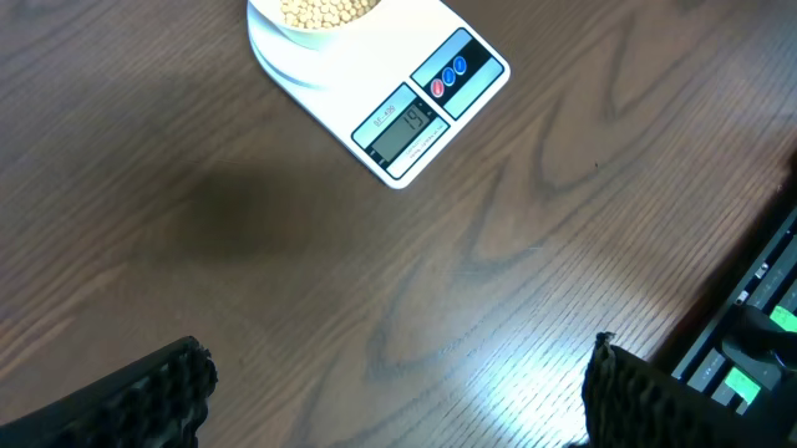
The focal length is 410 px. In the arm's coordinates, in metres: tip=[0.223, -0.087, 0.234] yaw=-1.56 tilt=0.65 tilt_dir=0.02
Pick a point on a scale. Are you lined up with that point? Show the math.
Scale: at (394, 86)
Going straight down, the gripper lands at: (401, 321)
Offset right in the picture ≈ -0.009 m
Offset up in the picture ≈ 0.194 m
Picture right, in the arm's axes = (cos(yaw), sin(yaw)) = (cos(-1.56), sin(-1.56)) = (0.011, -1.000)
Picture up, in the arm's axes = (-sin(yaw), cos(yaw)) = (1.000, 0.011)
Move = offset right * picture right + offset up * picture up = -0.009 * (0.011, -1.000) + 0.194 * (1.000, 0.011) = (0.194, 0.011) m
Goal = tip + move = (0.223, -0.087) + (0.194, 0.011) = (0.417, -0.076) m
Length of the move = sqrt(0.194^2 + 0.011^2) = 0.194 m
Lined up (within 0.02 m)? 0.194 >= 0.02, so no
